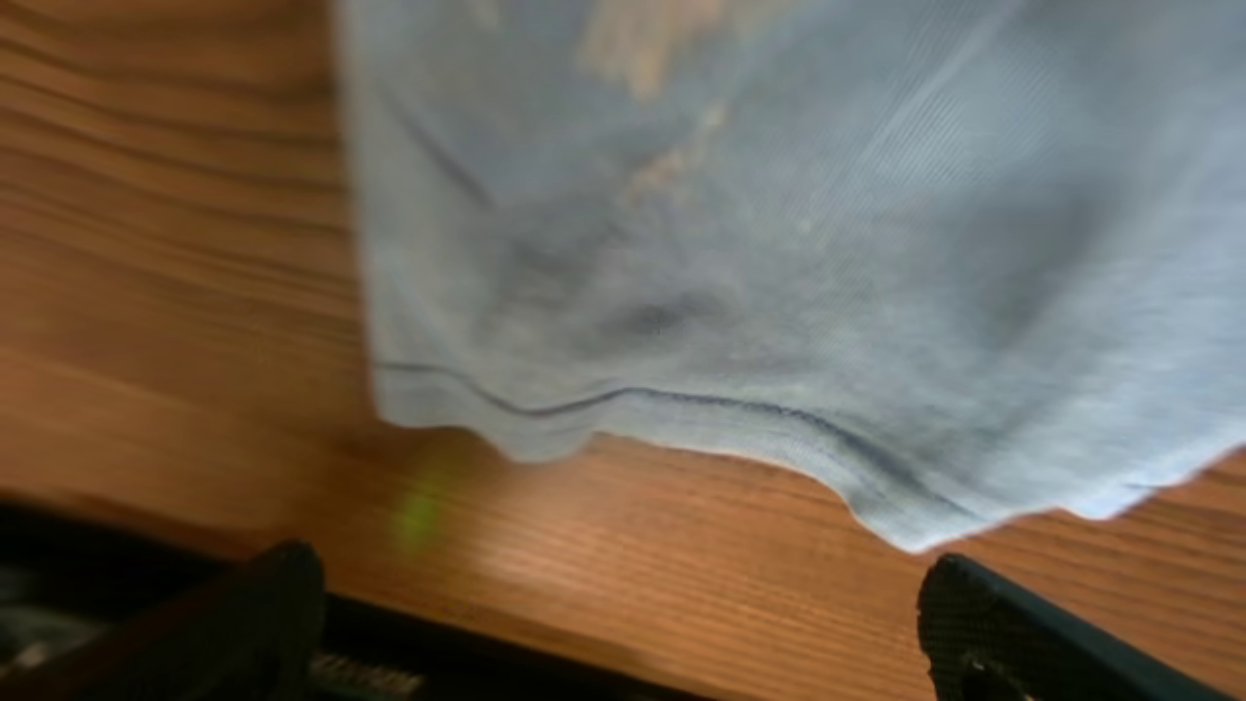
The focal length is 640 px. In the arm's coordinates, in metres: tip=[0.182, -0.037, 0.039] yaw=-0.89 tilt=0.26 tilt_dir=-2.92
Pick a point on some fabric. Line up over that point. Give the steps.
Fabric: pixel (824, 236)
Where the gripper would land: (648, 371)
Gap right in the image: about 0.029 m
Gap up in the image: about 0.034 m
Image right, in the arm's axes = (cos(yaw), sin(yaw)) = (cos(-0.89), sin(-0.89)) = (0.629, -0.777)
Image up, in the arm's axes = (-sin(yaw), cos(yaw)) = (0.777, 0.629)
Move = gap right * image right + gap up * image up = 0.029 * (0.629, -0.777) + 0.034 * (0.777, 0.629) = (0.045, -0.001) m
New position = tip + move = (0.182, -0.037) + (0.045, -0.001) = (0.227, -0.038) m
Distance to move = sqrt(0.045^2 + (-0.001)^2) = 0.045 m
Lined up before the move (within 0.02 m)? 0.045 >= 0.02, so no
